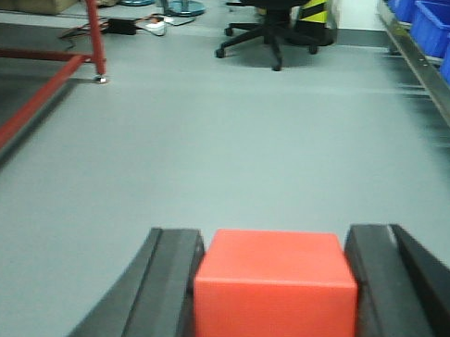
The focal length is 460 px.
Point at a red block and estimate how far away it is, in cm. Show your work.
Position in the image: (274, 294)
Edge pixels: (194, 299), (356, 299)
Span in pixels = 356 - 194 = 162 px
Real span ≈ 3.3 cm
Distance = focal length × real span / span in pixels = 460 × 3.3 / 162 = 9.4 cm
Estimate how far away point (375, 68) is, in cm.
274.4
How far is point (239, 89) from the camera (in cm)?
243.0
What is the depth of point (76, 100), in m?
2.26
